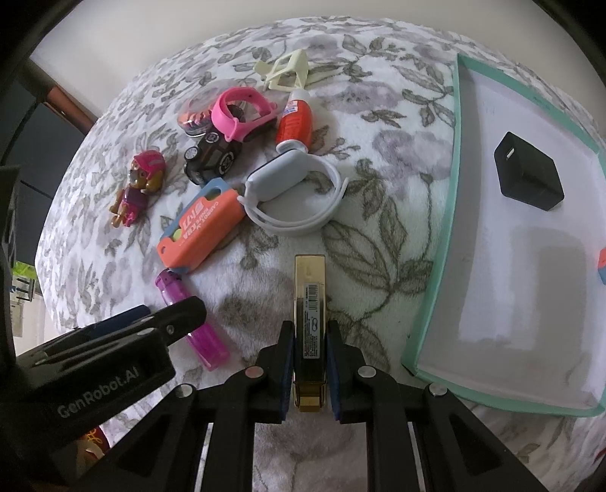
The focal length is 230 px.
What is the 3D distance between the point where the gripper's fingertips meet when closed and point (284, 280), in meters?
0.033

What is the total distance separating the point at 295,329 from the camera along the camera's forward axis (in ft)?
0.367

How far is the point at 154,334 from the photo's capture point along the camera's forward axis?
66 mm

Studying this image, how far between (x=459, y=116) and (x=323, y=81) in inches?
5.41

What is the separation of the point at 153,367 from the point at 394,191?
0.508 ft

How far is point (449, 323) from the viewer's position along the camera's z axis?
110 millimetres

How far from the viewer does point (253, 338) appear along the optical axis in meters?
0.134

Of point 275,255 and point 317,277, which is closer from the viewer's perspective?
point 317,277

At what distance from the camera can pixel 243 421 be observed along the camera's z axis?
0.056 meters

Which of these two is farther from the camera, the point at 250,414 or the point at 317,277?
the point at 317,277

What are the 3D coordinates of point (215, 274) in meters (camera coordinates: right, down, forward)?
(-0.062, 0.005, 0.149)

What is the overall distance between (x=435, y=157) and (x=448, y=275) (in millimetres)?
86

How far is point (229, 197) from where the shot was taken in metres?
0.135

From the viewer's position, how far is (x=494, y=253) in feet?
0.363

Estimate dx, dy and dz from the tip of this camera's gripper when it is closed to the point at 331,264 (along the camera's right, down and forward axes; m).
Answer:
(0.013, -0.038, 0.005)

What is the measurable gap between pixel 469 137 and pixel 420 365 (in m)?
0.170

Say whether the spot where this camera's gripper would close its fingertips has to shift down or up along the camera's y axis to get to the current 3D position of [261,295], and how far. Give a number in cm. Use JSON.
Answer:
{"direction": "up", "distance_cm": 1.9}

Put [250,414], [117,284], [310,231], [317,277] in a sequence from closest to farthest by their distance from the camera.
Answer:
[250,414] < [317,277] < [310,231] < [117,284]

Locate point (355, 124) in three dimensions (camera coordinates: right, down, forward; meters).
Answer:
(0.038, -0.110, 0.154)

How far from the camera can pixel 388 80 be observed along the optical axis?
0.161 metres

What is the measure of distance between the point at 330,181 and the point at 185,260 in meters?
0.108

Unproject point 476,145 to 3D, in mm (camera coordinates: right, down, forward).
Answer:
(131, -94, 127)

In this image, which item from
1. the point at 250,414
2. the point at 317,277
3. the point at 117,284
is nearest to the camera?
the point at 250,414

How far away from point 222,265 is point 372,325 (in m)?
0.102

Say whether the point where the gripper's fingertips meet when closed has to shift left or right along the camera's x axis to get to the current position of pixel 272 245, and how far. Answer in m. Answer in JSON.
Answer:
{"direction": "left", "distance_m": 0.023}

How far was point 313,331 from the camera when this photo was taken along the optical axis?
0.109 meters
